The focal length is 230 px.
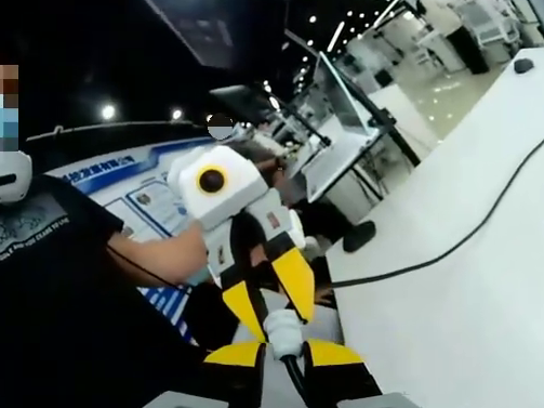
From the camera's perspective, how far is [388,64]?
4147 mm

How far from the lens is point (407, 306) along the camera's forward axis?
27.8 cm

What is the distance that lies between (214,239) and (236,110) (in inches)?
45.41

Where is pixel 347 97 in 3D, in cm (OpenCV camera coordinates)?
(18.3, -26.7, 50.3)

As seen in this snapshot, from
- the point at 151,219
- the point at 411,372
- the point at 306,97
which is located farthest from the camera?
the point at 306,97

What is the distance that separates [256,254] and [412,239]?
0.321 m

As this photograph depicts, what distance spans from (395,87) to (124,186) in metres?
2.514

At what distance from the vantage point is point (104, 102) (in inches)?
70.99

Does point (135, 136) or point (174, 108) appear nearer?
point (135, 136)

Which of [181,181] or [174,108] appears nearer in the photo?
[181,181]

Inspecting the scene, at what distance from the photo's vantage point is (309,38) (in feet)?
13.994

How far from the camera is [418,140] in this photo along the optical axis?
1.555m

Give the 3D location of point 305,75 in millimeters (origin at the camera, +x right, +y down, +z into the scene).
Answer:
(831, -3343, 5192)

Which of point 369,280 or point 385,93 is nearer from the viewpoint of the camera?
point 369,280

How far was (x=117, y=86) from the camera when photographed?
72.69 inches

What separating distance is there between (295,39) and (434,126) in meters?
2.489

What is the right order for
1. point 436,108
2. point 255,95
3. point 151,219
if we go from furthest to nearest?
point 436,108 > point 151,219 > point 255,95

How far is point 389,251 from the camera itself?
40.8cm

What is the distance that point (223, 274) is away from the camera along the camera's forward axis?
0.551 ft

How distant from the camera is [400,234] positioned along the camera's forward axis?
0.414 m

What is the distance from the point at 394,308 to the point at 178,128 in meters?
3.633

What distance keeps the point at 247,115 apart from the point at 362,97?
81.5 centimetres

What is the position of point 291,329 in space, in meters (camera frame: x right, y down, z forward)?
(0.010, 0.066, 0.108)
